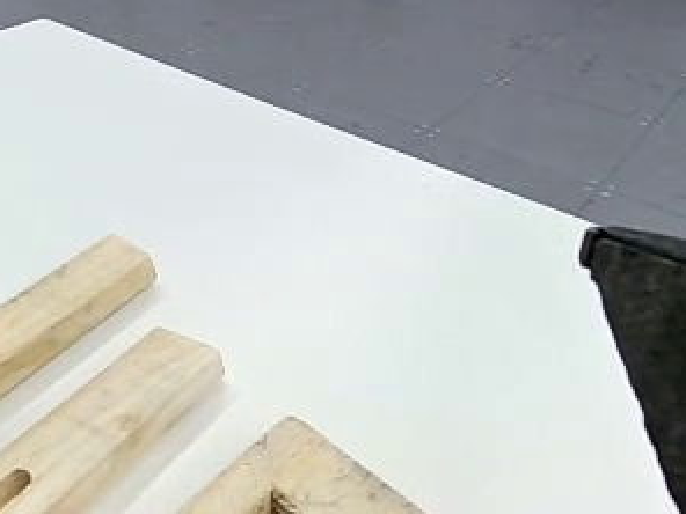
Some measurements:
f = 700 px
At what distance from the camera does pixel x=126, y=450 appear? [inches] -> 10.2 inches
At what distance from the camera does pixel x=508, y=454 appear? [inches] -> 11.9 inches
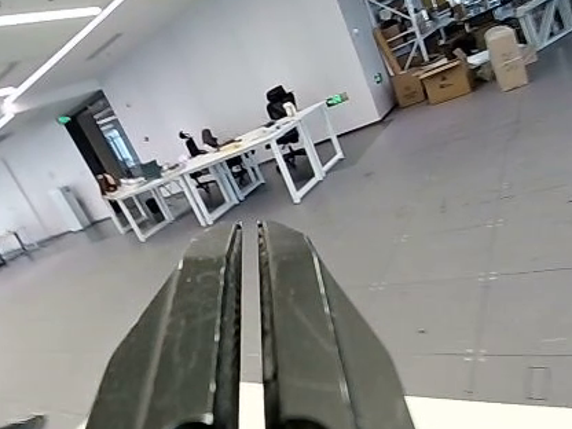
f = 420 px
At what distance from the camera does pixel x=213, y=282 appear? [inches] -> 2.7 inches
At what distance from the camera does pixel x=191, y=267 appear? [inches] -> 2.8 inches
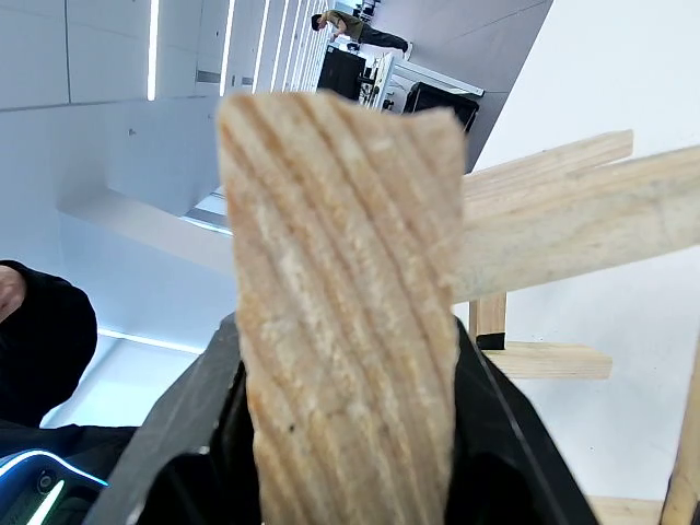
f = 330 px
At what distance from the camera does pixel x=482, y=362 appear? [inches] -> 2.6 inches
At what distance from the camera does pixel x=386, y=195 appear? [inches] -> 2.4 inches
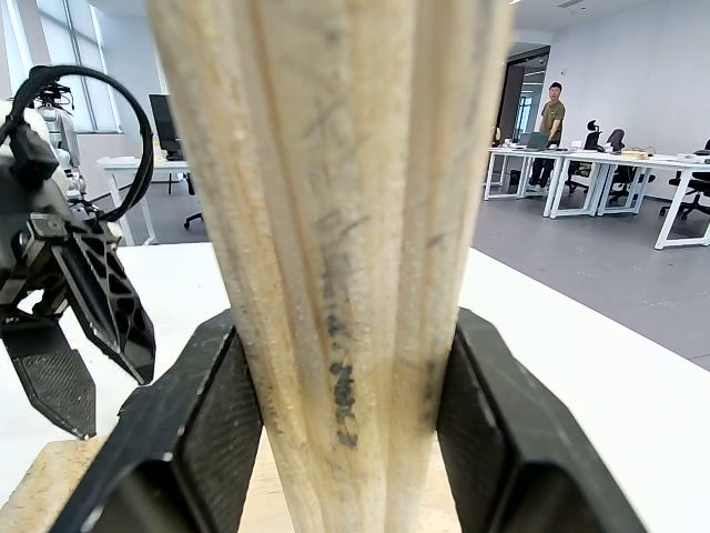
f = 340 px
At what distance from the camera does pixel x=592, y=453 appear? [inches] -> 2.0 inches
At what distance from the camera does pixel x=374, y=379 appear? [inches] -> 2.6 inches
